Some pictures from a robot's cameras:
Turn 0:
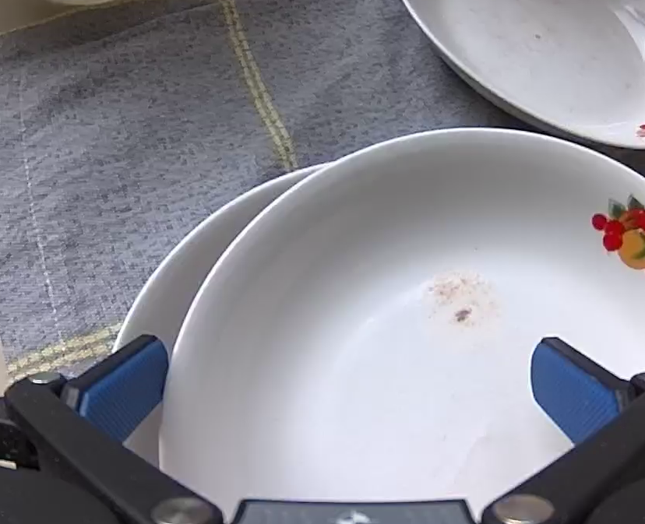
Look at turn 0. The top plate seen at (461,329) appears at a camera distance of 173 millimetres.
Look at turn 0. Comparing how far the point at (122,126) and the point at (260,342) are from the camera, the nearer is the point at (260,342).
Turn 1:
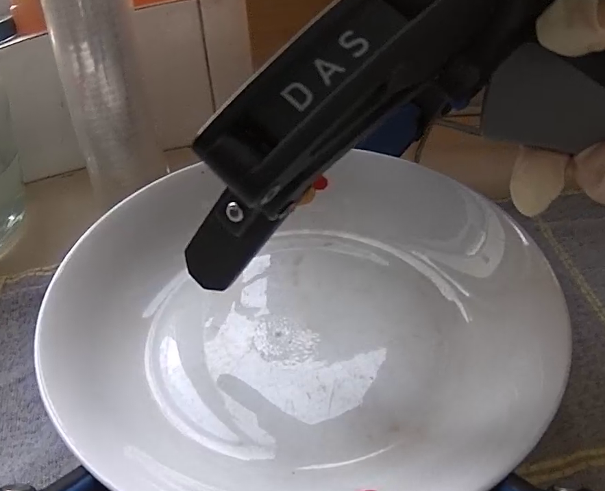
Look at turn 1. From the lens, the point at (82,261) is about 169 millimetres away.
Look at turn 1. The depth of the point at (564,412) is 167 millimetres.
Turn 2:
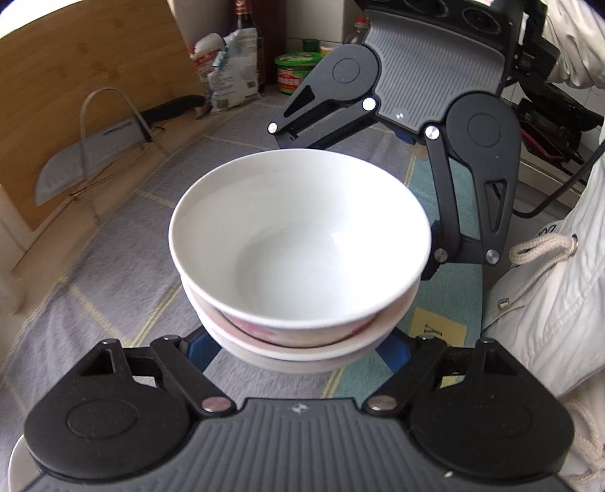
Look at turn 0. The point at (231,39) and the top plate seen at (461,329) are 158 millimetres apart.
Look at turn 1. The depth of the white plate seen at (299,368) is 165 millimetres.
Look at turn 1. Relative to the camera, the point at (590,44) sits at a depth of 111 millimetres.
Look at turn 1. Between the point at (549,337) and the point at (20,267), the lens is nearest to the point at (549,337).
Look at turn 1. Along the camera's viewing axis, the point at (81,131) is 263 millimetres out.
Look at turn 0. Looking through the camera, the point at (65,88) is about 218 millimetres away.
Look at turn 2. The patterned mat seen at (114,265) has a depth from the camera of 248 millimetres.
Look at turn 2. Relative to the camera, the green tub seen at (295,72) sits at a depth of 473 millimetres.
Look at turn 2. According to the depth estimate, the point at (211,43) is 417 millimetres from the camera.
